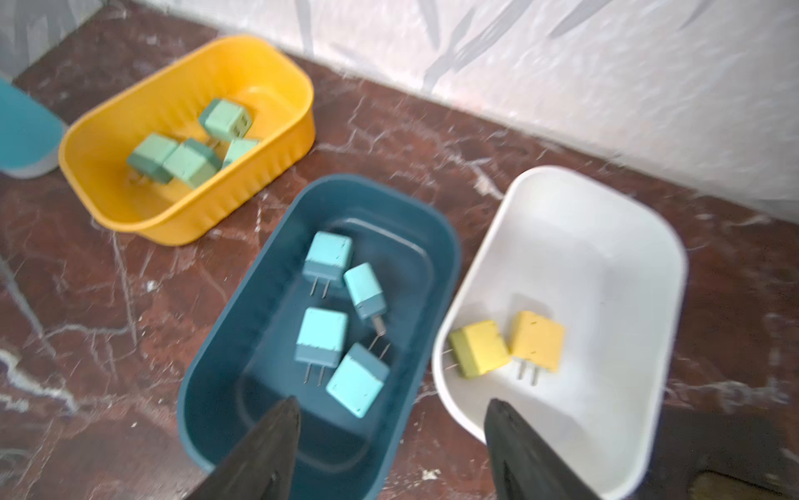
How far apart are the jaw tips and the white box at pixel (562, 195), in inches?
11.5 in
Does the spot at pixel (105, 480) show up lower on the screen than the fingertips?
Yes
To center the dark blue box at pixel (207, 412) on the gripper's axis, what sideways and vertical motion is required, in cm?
Left 14.7 cm; down 11.9 cm
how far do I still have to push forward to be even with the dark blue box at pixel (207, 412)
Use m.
0.084 m
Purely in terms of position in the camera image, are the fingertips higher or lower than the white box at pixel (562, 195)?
Lower
